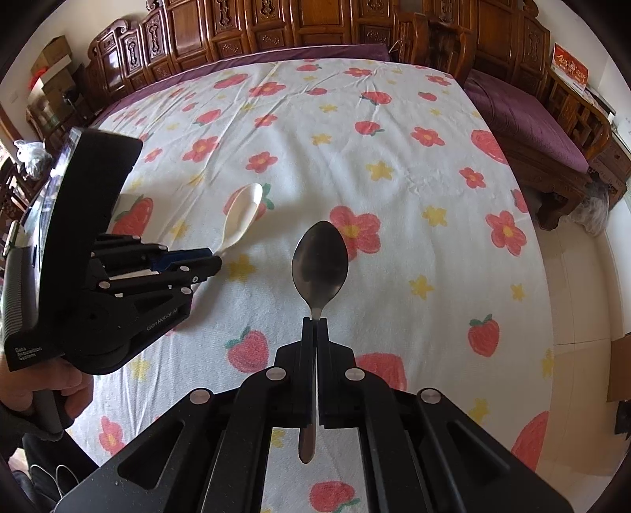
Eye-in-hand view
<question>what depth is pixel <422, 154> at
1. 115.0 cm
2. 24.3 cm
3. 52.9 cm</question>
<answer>2</answer>
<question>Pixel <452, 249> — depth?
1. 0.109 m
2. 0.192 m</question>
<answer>2</answer>
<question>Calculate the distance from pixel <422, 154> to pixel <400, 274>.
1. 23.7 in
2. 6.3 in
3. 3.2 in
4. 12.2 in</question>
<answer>2</answer>
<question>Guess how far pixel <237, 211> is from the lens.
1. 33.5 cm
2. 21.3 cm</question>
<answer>2</answer>
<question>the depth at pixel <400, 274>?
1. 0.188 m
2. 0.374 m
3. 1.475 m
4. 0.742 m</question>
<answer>1</answer>
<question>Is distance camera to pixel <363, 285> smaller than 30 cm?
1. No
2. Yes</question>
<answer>2</answer>
